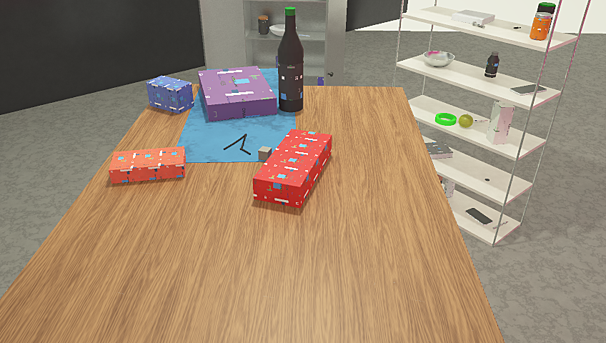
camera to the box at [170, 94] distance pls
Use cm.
142 centimeters from the camera.

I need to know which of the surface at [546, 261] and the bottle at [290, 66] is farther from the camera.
The surface at [546, 261] is more distant.

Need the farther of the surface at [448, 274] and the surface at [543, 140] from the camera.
The surface at [543, 140] lies farther out.

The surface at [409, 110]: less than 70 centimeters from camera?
nope

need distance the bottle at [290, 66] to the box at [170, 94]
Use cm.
My estimate is 37 centimeters.

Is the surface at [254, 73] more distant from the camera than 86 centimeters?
yep

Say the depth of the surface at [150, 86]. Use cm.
The surface at [150, 86] sits about 145 centimeters away.

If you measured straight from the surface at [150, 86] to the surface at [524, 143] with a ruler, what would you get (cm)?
168 centimeters

